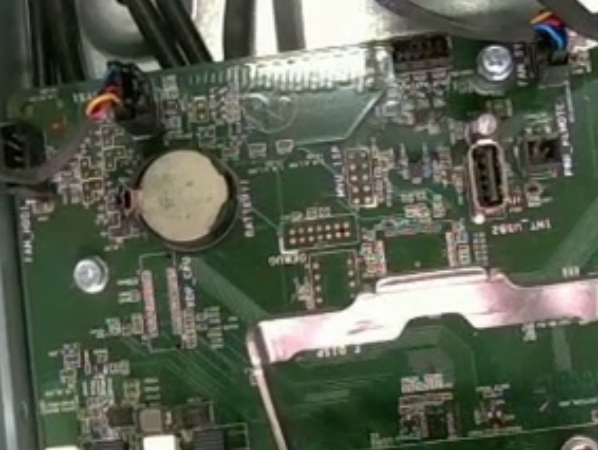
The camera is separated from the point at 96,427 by 19 cm.
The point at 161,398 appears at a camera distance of 19 cm.
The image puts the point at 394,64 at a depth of 19 cm.
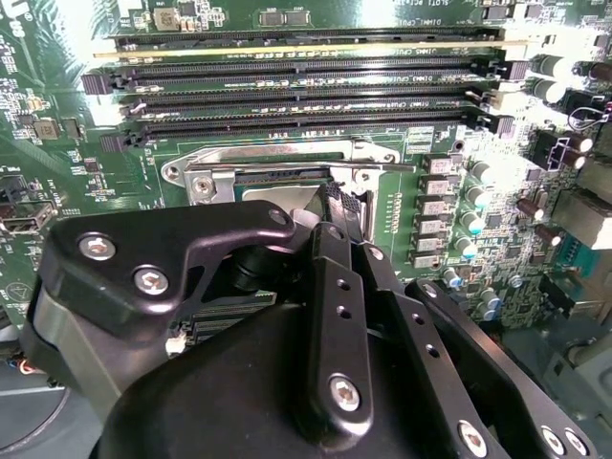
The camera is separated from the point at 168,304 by 7 cm.
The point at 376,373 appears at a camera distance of 8 cm.
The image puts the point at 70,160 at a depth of 15 cm.
